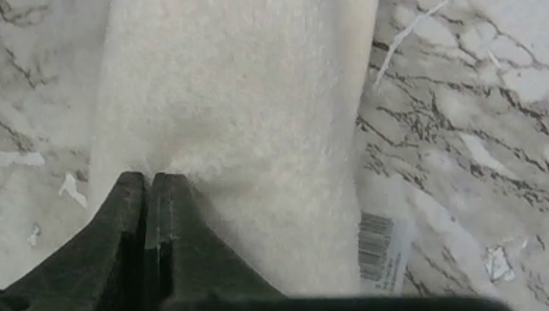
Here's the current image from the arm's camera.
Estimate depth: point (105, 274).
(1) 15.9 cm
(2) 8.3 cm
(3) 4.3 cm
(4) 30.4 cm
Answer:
(2) 8.3 cm
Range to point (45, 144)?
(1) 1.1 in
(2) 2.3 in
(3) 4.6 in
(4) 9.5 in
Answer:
(4) 9.5 in
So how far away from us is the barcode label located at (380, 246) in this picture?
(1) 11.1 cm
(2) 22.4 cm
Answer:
(2) 22.4 cm
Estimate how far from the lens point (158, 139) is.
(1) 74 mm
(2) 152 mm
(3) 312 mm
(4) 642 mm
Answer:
(2) 152 mm
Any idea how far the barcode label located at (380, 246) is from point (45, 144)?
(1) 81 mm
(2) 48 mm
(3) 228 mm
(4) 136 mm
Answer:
(4) 136 mm
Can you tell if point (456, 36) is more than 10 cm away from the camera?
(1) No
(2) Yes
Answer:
(2) Yes
